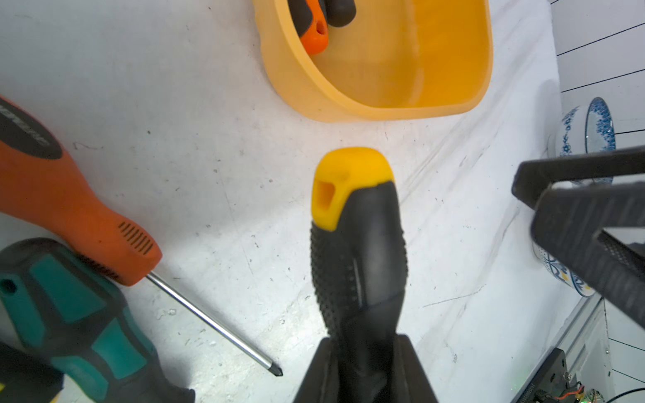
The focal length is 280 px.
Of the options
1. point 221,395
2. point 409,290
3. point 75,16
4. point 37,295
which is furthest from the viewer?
point 409,290

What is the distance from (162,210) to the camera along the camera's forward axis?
0.153m

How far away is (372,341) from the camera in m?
0.071

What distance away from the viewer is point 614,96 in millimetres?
379

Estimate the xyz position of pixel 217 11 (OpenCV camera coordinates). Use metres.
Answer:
(-0.058, -0.101, 0.162)

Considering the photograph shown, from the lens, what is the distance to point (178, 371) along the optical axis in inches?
6.27

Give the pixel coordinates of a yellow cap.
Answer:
[359, 168]

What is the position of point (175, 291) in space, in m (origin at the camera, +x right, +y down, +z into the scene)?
(-0.074, 0.043, 0.155)

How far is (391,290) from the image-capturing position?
7.0 cm

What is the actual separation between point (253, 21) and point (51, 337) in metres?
0.167

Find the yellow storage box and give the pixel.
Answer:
(443, 25)

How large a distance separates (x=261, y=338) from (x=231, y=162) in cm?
10.1

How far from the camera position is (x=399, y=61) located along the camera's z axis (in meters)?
0.221

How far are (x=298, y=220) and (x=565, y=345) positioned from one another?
1.556 ft

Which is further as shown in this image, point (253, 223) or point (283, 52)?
point (253, 223)

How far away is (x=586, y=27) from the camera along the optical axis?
383 mm

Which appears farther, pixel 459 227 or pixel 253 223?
pixel 459 227

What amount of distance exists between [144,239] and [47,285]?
0.033 meters

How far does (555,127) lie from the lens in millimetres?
375
